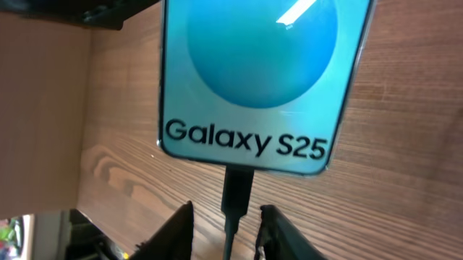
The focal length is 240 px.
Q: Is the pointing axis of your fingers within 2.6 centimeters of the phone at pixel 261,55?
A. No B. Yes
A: A.
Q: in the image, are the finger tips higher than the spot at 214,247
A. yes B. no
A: A.
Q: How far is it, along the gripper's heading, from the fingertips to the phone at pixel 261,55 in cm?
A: 0.9 centimeters
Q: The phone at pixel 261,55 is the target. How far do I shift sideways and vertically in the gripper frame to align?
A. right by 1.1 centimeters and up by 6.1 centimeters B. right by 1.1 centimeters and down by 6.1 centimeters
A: A.
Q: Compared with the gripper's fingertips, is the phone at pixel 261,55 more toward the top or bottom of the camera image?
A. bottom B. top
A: B.
